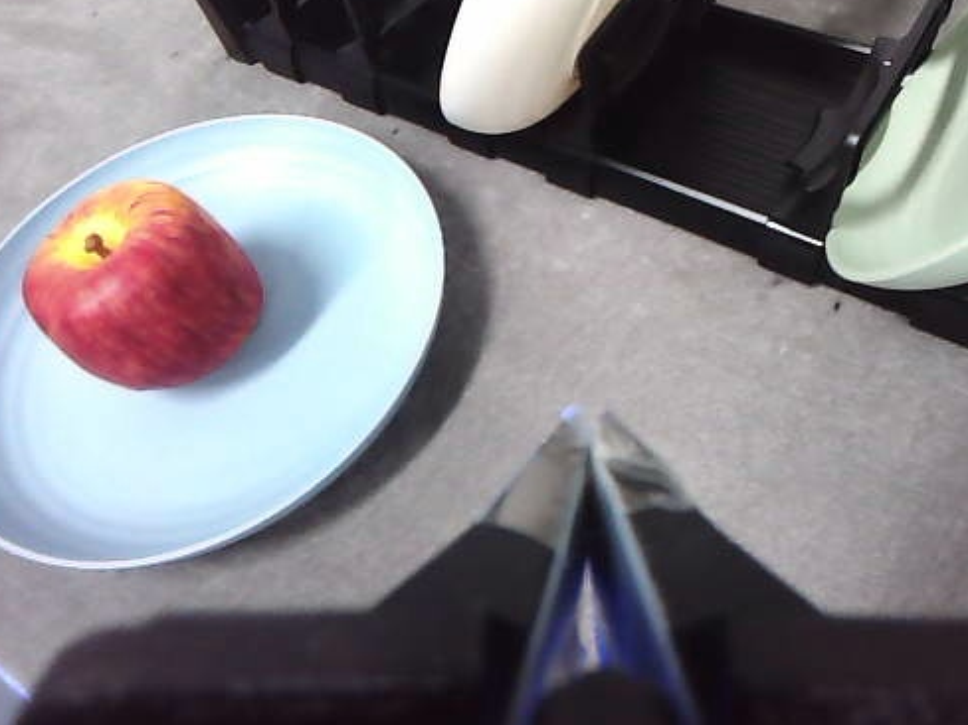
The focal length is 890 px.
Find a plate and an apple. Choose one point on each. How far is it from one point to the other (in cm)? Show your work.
Plate: at (240, 413), depth ≈ 33.6 cm
Apple: at (141, 286), depth ≈ 29.9 cm
Offset across the image ≈ 5.2 cm
Depth offset = 33.6 - 29.9 = 3.7 cm
Distance = √(offset across the image² + depth offset²) = √(5.2² + 3.7²) = 6.4 cm
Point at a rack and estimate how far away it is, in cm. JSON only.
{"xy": [713, 123], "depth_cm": 39.1}
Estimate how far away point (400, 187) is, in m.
0.371
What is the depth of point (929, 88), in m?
0.365
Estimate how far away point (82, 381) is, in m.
0.352
